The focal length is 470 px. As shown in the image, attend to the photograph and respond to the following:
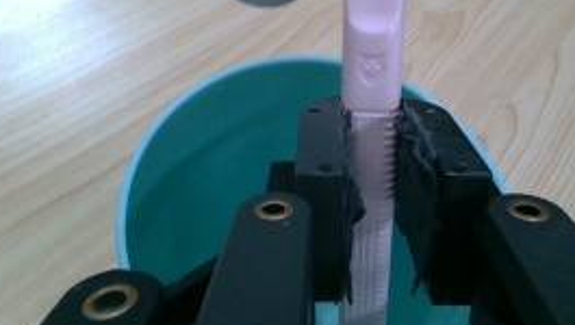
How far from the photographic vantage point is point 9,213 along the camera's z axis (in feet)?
0.661

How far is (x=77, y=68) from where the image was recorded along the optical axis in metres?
0.244

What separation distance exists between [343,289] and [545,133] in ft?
0.721

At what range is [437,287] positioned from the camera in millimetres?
81

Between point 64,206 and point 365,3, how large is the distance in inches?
6.60

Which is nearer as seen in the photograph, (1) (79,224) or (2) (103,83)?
(1) (79,224)

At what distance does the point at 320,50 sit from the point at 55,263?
0.168m

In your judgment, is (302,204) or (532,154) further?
(532,154)

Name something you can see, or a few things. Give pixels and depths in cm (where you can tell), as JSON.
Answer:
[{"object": "teal cup", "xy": [189, 165]}, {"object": "pink toothbrush", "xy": [369, 35], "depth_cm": 8.6}]

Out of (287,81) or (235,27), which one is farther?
(235,27)

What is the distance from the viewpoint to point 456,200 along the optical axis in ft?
0.245

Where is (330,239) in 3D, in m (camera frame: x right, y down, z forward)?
(0.007, 0.013, 0.078)

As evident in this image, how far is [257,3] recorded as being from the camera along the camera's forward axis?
0.286 metres

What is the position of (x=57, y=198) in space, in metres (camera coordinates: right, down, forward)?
(-0.096, 0.015, 0.207)

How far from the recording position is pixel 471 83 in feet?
0.873

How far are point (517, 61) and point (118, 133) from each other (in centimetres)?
23.4

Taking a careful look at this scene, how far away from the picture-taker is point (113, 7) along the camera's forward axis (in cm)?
26.9

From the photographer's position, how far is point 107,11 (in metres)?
0.267
